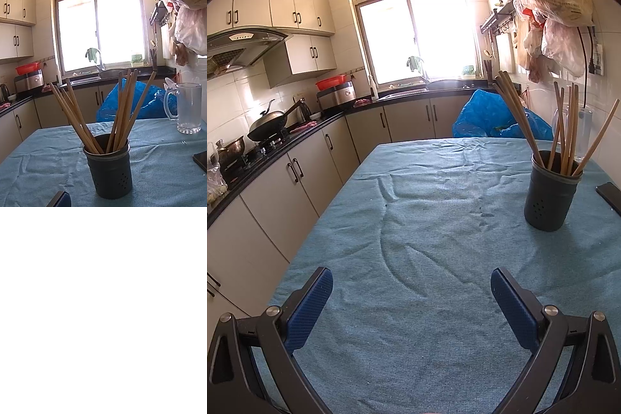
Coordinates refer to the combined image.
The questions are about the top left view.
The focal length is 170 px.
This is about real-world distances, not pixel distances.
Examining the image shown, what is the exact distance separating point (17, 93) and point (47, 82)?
0.532 m

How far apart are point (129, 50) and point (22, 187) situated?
199.2 cm

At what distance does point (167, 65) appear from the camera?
5.765ft

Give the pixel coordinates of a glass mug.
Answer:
(186,108)

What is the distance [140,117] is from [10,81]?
198.3 centimetres

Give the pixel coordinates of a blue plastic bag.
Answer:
(147, 101)

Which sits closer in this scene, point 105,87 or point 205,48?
point 205,48

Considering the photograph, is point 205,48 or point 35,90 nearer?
point 205,48

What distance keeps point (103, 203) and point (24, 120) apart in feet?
4.909

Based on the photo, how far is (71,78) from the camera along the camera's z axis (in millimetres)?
2163

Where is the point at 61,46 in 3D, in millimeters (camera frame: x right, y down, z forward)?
(-596, -795, 2230)

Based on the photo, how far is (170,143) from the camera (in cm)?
43.5

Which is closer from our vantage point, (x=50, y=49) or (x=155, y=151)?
(x=155, y=151)

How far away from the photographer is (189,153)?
0.373 meters

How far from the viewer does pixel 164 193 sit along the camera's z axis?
26.5 cm

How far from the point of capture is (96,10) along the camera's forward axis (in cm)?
201.7

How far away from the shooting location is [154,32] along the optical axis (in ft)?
5.865

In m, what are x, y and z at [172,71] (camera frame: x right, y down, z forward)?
(0.622, -0.315, 1.497)

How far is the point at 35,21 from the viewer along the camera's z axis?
6.778 feet
